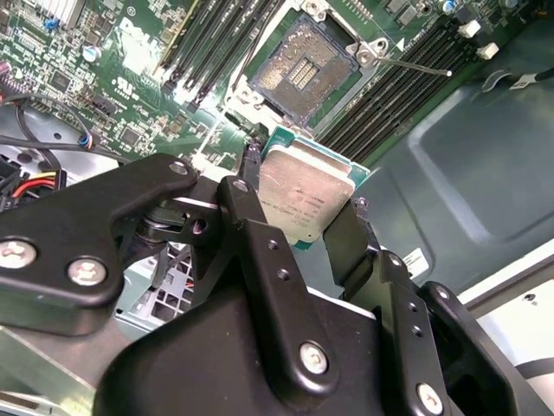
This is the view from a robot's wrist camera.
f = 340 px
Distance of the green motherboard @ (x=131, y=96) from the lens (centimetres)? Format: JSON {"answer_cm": 24.8}
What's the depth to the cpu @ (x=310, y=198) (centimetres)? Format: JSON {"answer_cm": 15.0}
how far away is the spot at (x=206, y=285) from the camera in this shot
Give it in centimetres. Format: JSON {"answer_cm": 10.1}
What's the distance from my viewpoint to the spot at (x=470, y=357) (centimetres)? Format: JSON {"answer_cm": 9.6}
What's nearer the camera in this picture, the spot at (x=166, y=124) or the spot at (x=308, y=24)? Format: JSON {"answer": "spot at (x=308, y=24)"}
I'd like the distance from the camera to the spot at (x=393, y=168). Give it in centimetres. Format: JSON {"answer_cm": 25.5}
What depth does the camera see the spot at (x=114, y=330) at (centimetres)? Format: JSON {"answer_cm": 6.4}
